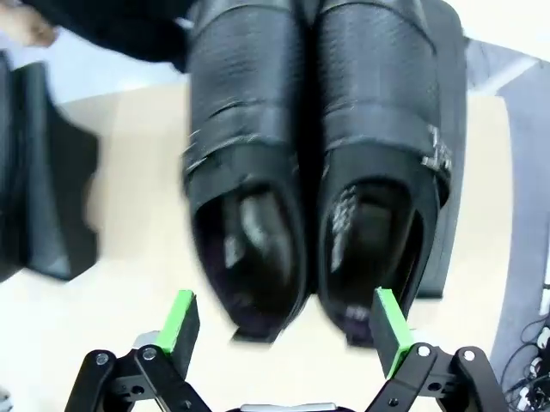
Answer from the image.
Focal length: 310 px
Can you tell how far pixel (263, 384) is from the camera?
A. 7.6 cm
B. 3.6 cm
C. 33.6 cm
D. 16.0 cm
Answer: C
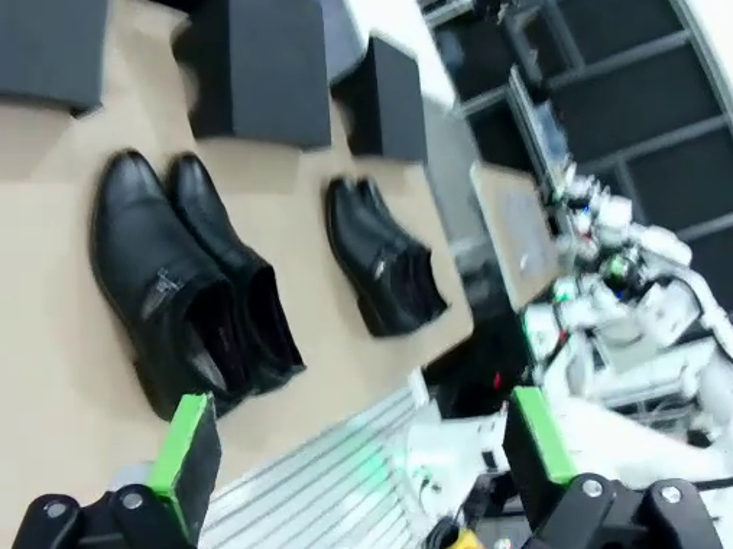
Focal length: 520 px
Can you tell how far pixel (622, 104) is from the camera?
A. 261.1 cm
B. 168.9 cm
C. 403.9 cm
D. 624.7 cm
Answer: C
